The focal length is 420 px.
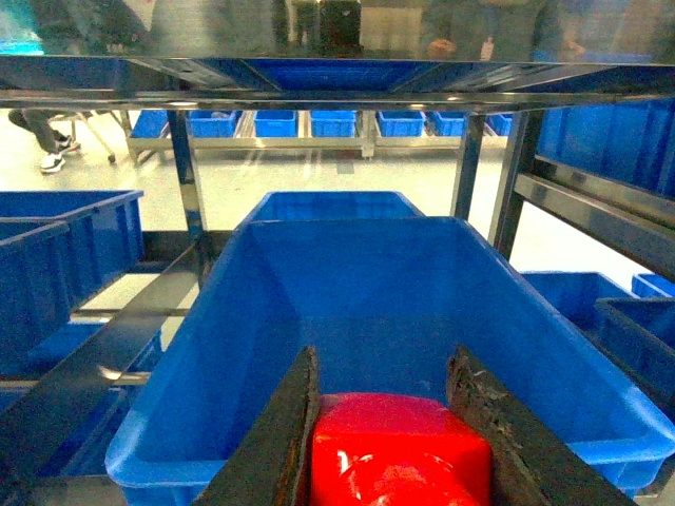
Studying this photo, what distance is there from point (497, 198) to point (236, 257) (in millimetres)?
734

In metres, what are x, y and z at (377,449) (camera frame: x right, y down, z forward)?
(0.006, 0.031, 0.071)

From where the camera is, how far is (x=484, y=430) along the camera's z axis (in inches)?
2.93

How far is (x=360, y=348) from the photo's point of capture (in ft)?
1.995

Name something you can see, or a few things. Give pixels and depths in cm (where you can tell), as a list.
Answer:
- blue crate (369, 286)
- steel shelf (317, 97)
- red block (401, 448): 7.1 cm

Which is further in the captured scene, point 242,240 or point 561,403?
point 242,240

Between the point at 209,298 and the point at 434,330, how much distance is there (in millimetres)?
361

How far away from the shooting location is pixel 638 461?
0.234 meters

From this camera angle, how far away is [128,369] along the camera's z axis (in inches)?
26.54

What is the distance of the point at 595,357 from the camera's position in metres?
0.316

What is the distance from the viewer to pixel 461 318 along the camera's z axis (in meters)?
0.603

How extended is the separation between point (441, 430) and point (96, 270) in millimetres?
897

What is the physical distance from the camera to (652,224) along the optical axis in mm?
622

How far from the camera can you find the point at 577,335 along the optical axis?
1.137 feet

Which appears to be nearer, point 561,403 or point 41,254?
point 561,403

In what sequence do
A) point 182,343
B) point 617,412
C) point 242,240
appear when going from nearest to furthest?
point 617,412, point 182,343, point 242,240

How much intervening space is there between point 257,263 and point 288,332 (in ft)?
0.373

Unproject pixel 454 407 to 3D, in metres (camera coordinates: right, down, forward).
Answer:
(0.023, 0.030, 0.089)
